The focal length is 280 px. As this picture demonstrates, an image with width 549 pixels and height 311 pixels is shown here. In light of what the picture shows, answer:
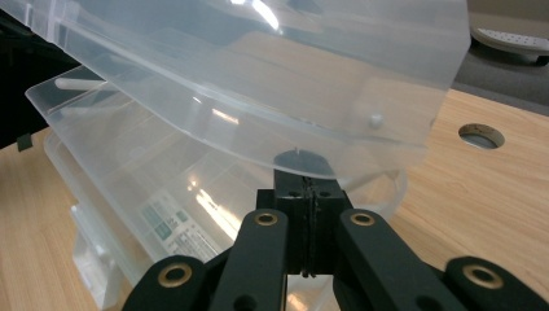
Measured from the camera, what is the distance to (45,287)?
11.05 inches

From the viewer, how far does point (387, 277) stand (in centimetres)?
5.3

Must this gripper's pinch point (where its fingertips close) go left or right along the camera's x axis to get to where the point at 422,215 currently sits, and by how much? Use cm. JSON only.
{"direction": "right", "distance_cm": 14.5}

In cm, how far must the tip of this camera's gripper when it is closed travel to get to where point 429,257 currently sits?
21.5

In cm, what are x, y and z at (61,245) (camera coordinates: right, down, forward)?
(-23.9, 10.1, 31.4)

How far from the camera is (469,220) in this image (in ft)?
0.91

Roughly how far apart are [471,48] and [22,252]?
6.833 ft

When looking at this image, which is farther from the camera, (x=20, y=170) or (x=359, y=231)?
(x=20, y=170)

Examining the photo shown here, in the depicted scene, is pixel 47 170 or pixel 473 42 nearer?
pixel 47 170

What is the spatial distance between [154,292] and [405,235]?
0.28 meters

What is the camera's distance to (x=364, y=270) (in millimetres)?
59

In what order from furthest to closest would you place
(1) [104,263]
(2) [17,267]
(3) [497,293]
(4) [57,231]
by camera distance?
(4) [57,231] → (2) [17,267] → (1) [104,263] → (3) [497,293]

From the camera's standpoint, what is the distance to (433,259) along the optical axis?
0.26 metres

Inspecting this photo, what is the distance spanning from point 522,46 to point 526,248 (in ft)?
5.58

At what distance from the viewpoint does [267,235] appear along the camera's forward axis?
6.7cm

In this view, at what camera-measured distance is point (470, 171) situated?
1.046 feet

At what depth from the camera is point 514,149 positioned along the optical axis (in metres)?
0.33

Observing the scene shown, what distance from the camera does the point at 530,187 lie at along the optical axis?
0.969ft

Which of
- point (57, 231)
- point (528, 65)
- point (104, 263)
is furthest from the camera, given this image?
point (528, 65)

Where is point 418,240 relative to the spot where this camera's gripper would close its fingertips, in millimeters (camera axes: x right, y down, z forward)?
(131, 73, 157)

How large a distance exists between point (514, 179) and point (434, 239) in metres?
0.13

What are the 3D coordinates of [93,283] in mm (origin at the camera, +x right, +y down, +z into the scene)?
(-142, 101, 221)

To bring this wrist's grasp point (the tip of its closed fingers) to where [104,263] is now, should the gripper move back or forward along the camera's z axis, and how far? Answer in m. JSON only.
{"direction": "forward", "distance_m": 0.097}

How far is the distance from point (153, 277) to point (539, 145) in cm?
44.1

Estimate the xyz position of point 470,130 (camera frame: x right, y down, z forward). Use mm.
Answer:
(259, -34, 366)

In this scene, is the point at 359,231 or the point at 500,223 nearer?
the point at 359,231

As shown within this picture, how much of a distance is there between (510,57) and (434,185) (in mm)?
1727
